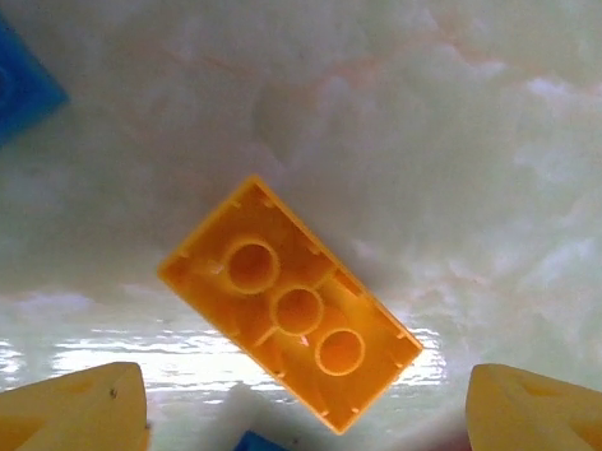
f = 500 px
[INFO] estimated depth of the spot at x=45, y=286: 12.9 cm
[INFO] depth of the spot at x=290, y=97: 13.3 cm
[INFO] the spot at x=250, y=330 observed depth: 12.4 cm
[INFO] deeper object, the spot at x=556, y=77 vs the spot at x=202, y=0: the spot at x=556, y=77
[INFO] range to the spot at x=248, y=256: 12.0 cm
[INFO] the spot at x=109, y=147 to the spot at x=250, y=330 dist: 5.8 cm
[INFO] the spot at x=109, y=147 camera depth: 12.5 cm
